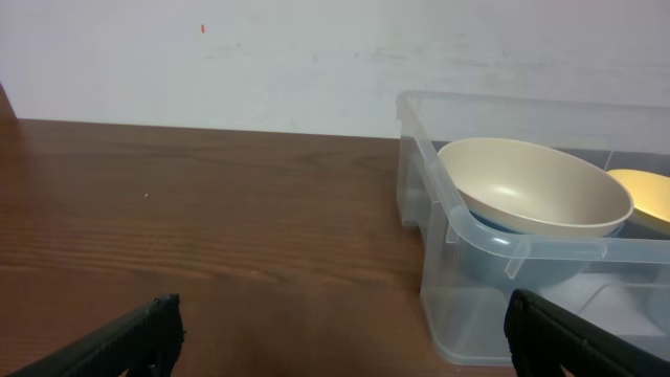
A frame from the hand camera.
how far is the white bowl at x=529, y=186 off the gripper centerline, left or right? Use a full sentence.
Compared with the fingertips, the white bowl at x=529, y=186 sits off to the side by 21.2 cm right.
what's the side-to-side gap from the fingers to the container at x=615, y=291
Use a full sentence.
Measured left/right from the fingertips, the container at x=615, y=291 sits 16.8 cm right.
How far in front of the end effector tip, along its axis, is the container at x=615, y=291? Use a full sentence.
The container at x=615, y=291 lies ahead of the gripper tips, along the gripper axis, by 8.5 cm.
how far ahead along the gripper direction is the white bowl at x=529, y=186
Use a full sentence.
The fingertips would come level with the white bowl at x=529, y=186 after a forward move of 26.6 cm.
